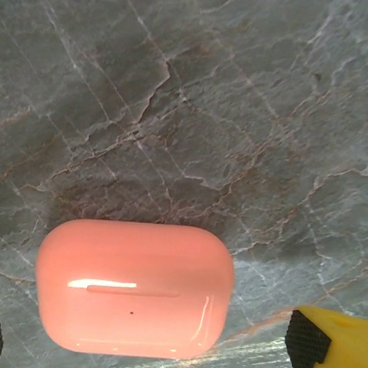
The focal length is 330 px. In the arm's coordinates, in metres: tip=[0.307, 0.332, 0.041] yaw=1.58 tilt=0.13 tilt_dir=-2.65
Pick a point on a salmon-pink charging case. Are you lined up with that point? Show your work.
Salmon-pink charging case: at (135, 287)
Going straight down, the gripper lands at: (144, 316)
Gap right in the picture: about -0.003 m
Gap up in the picture: about 0.009 m
Picture right, in the arm's axes = (cos(yaw), sin(yaw)) = (cos(1.58), sin(1.58)) = (-0.009, 1.000)
Picture up, in the arm's axes = (-sin(yaw), cos(yaw)) = (-1.000, -0.009)
Move = gap right * picture right + gap up * picture up = -0.003 * (-0.009, 1.000) + 0.009 * (-1.000, -0.009) = (-0.009, -0.003) m
Goal = tip + move = (0.307, 0.332) + (-0.009, -0.003) = (0.298, 0.329) m
Distance to move = sqrt((-0.009)^2 + (-0.003)^2) = 0.009 m
Lined up (within 0.02 m)? 0.009 < 0.02, so yes
